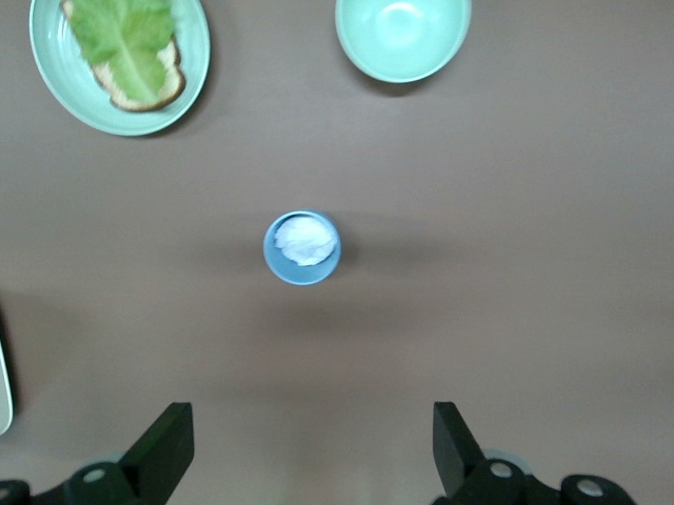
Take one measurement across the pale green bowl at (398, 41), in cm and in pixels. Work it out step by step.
True size: about 12.7 cm
Edge pixels: (340, 41), (462, 41)
Size in pixels = 462 - 340 = 122 px
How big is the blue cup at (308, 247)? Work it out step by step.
True size: about 9.0 cm
Edge pixels: (263, 247), (340, 247)
Size in pixels = 340 - 263 = 77 px
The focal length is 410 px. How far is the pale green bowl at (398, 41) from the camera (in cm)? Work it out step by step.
Depth = focal length * true size / size in pixels = 410 * 12.7 / 122 = 42.7 cm
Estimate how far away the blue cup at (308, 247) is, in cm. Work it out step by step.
Depth = focal length * true size / size in pixels = 410 * 9.0 / 77 = 47.9 cm
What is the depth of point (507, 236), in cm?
52.2
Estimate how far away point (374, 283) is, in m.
0.540
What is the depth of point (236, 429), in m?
0.595
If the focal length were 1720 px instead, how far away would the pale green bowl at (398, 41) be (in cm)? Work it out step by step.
Depth = focal length * true size / size in pixels = 1720 * 12.7 / 122 = 179.0 cm
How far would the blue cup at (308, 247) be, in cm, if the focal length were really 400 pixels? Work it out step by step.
Depth = focal length * true size / size in pixels = 400 * 9.0 / 77 = 46.8 cm
